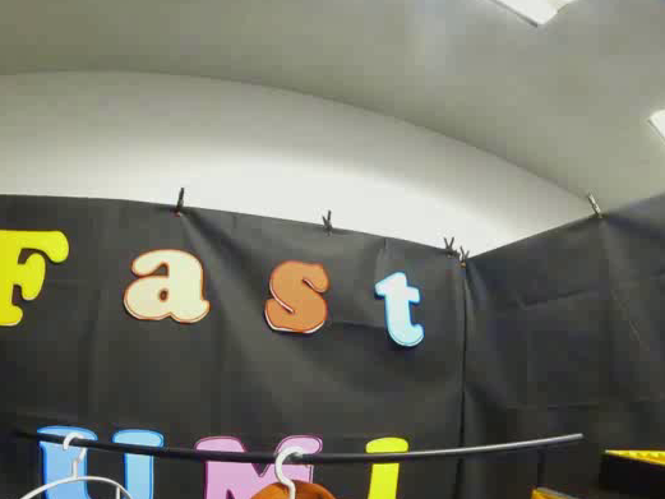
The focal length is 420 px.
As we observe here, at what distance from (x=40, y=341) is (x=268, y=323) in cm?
63.4

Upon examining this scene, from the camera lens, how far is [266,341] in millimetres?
1098

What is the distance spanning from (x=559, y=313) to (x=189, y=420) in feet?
3.815

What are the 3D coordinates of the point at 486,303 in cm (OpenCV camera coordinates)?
(59.0, 19.3, 146.1)

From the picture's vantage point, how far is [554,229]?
129.7 cm

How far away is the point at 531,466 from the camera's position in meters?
1.023

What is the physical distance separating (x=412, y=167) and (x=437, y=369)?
53.95 inches

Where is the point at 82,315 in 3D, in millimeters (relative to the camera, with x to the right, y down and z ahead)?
(-637, 174, 892)

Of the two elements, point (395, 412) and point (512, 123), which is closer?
point (395, 412)

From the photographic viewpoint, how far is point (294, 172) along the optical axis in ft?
6.344

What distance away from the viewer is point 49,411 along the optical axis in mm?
729

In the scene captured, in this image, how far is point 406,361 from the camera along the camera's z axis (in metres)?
1.275

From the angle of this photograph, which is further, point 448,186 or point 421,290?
point 448,186

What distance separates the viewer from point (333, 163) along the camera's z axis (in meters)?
2.067

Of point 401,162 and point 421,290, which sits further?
point 401,162

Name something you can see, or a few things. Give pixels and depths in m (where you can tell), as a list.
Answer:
- white hanger (285,466)
- dark rail (425,454): 0.489 m

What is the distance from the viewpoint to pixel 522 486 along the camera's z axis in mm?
1006

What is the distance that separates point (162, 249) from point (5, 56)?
1.833 m
